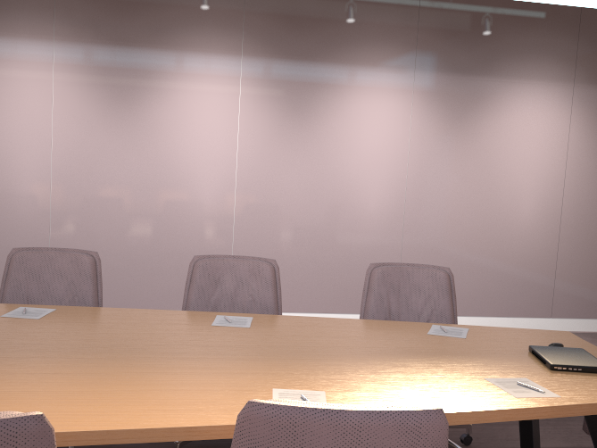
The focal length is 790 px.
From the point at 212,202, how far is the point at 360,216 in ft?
4.41

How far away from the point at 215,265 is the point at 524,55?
4.36 m

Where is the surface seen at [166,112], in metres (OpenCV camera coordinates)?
(-1.12, -0.95, 6.76)

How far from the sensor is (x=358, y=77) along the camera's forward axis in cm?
705

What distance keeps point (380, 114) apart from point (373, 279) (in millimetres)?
3094

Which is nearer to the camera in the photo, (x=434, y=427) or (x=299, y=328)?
(x=434, y=427)

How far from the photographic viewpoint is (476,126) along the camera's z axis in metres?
7.31

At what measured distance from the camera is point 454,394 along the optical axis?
2.61m

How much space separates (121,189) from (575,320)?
176 inches

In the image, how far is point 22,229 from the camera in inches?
260

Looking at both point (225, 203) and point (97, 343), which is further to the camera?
point (225, 203)

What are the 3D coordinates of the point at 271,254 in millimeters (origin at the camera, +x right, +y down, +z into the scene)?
(-239, 275, 7046)

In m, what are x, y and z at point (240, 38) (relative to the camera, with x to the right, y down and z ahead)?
(-0.50, -1.58, 6.83)

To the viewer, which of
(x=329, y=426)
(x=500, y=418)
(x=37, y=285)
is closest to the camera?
(x=329, y=426)

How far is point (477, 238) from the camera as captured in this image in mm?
7410

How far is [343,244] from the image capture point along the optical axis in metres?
7.16

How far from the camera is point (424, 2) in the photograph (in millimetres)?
7112

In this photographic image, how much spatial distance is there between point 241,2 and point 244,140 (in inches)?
45.8

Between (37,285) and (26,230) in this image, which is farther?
(26,230)

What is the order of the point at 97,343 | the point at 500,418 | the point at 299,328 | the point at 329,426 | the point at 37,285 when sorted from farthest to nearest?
the point at 37,285 > the point at 299,328 > the point at 97,343 > the point at 500,418 > the point at 329,426

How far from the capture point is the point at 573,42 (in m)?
7.42

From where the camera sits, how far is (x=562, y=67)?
24.3 ft

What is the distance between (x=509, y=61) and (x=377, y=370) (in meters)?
5.17
